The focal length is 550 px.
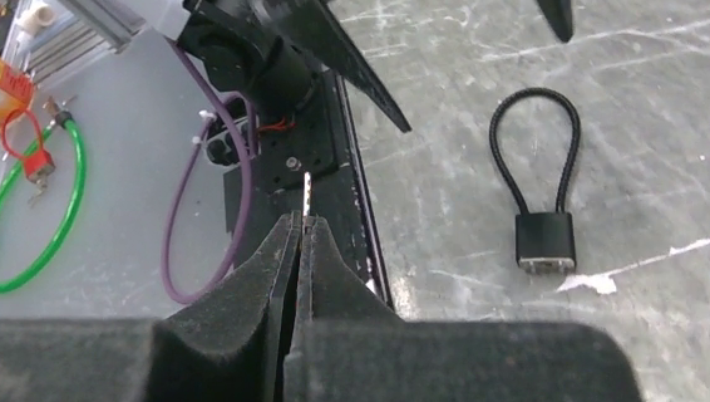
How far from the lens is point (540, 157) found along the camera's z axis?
381 millimetres

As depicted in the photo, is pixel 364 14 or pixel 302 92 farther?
pixel 364 14

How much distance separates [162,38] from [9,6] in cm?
65.1

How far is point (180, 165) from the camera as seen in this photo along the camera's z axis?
21.58 inches

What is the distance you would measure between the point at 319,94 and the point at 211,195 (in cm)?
13.8

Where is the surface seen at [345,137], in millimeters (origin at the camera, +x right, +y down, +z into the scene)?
(-9, -55, 466)

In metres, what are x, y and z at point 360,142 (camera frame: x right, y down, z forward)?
(0.004, -0.050, 0.460)

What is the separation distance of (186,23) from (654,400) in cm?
37.6

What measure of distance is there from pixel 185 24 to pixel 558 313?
321mm

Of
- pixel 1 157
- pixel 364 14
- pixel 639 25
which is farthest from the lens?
pixel 1 157

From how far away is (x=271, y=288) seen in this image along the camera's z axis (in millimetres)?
92

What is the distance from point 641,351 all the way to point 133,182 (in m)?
0.481

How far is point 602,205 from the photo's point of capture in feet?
1.141

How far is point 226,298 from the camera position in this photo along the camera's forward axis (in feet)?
0.288

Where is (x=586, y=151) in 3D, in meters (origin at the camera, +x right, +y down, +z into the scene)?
(0.153, -0.034, 0.368)

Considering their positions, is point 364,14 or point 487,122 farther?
point 364,14

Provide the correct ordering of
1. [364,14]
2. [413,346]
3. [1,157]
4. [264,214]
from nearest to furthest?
[413,346] → [264,214] → [364,14] → [1,157]

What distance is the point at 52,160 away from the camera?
0.665 meters

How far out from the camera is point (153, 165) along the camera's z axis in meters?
0.568

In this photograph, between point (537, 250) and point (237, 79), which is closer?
point (537, 250)

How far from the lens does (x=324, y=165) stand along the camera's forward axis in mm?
455

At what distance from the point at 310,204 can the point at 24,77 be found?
58.5 centimetres

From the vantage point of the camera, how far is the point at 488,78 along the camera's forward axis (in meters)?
0.429
